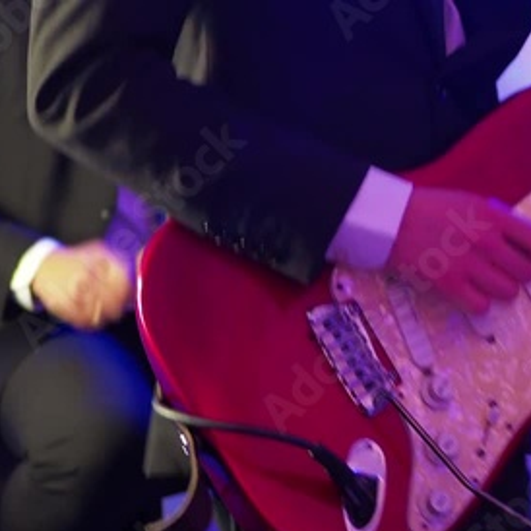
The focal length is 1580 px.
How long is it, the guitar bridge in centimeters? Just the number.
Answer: 8.3
